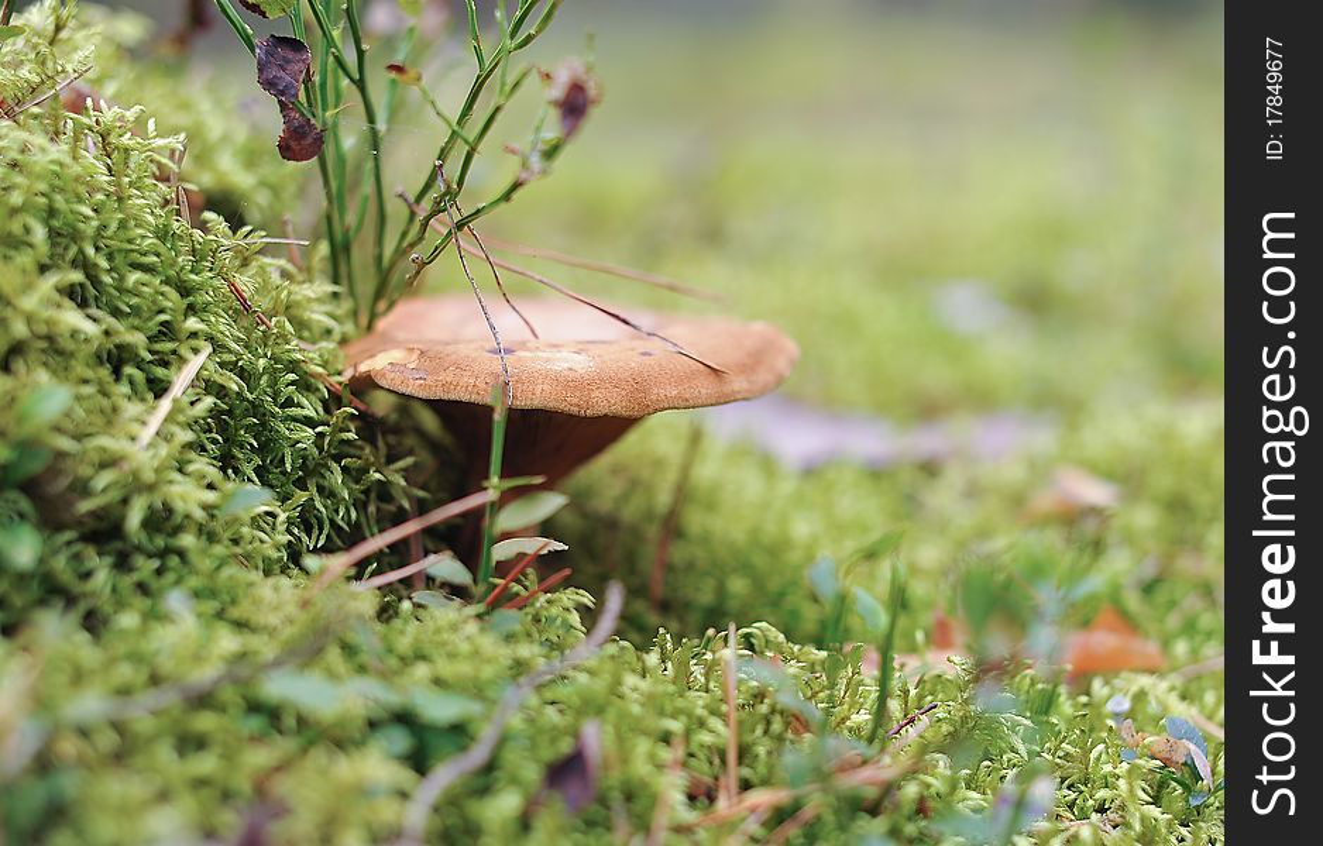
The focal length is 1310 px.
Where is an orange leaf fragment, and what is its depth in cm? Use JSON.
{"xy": [1110, 647], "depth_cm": 29.9}
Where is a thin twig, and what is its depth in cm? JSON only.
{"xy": [193, 685], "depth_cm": 17.8}
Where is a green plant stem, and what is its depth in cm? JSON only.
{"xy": [491, 487], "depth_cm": 21.8}
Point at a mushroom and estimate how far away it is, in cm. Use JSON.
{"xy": [560, 371], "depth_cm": 22.9}
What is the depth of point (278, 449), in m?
0.237
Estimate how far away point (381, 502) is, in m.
0.259
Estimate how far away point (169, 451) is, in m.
0.209
